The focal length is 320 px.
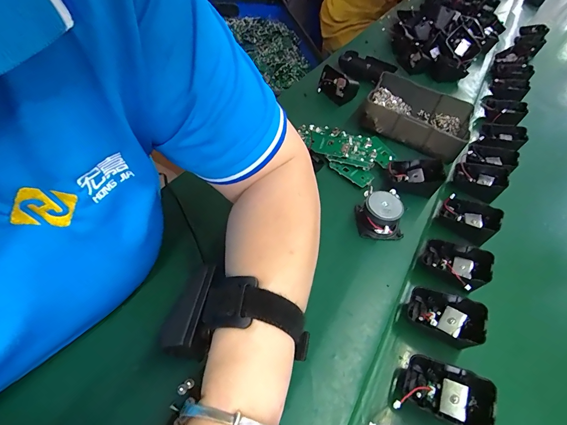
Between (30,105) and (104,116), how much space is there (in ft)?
0.10

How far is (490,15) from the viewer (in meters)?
0.82

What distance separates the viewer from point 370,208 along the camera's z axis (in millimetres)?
356

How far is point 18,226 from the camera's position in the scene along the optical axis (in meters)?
0.19

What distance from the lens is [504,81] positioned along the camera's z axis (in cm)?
61.3

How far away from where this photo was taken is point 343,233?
373mm

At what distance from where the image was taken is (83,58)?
0.548 ft

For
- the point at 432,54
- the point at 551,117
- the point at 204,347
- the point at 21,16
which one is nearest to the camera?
the point at 21,16

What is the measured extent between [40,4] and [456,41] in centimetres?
72.1

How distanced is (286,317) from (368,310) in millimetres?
125

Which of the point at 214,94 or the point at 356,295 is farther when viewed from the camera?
the point at 356,295

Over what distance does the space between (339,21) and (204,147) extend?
1179 millimetres

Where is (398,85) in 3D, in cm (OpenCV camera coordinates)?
(19.9, -21.6, 52.9)

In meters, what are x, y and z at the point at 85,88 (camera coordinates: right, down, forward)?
(-0.100, -0.063, 0.173)

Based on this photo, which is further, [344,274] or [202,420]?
[344,274]

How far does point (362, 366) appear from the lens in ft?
0.93

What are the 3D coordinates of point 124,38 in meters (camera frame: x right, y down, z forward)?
(-0.080, -0.089, 0.171)

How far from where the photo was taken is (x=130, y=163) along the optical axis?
0.21 metres

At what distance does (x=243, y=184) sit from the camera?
27.6 cm

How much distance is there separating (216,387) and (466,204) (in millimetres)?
360

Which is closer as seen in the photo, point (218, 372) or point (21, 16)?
point (21, 16)

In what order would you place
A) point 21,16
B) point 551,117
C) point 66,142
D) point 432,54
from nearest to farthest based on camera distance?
point 21,16
point 66,142
point 432,54
point 551,117

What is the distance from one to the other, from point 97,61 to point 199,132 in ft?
0.22
